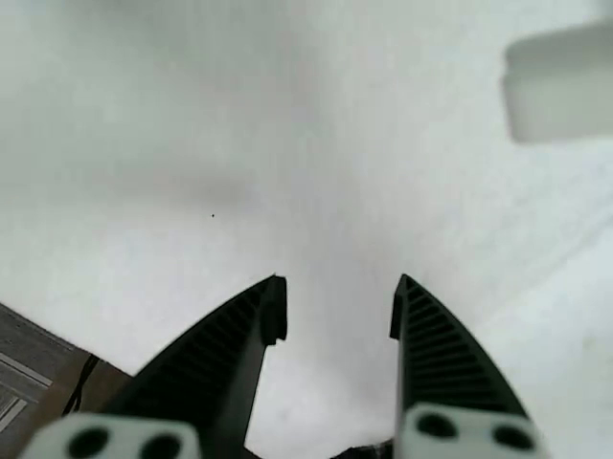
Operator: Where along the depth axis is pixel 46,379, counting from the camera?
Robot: about 43.8 in
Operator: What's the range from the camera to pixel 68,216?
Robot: about 6.5 in
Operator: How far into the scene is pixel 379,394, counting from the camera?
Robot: about 8.4 in
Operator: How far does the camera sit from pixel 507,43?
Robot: about 5.6 in
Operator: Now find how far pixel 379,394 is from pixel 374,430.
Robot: about 1.0 in
